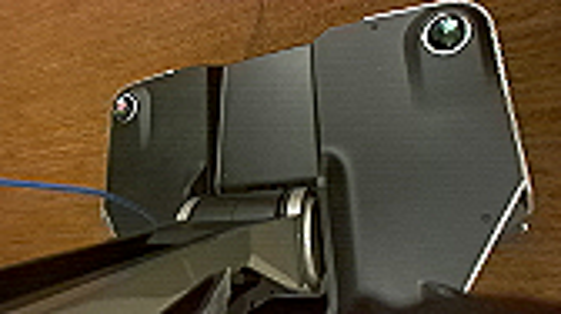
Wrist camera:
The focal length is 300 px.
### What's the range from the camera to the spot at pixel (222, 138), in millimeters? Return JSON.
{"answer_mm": 516}

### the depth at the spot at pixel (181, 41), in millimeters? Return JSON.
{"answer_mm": 840}

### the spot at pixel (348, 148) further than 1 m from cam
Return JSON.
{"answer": false}

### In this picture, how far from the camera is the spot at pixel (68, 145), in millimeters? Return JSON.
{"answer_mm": 976}

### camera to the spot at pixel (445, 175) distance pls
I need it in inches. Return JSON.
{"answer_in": 14.4}

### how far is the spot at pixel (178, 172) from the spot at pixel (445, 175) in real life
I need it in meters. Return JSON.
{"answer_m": 0.398}

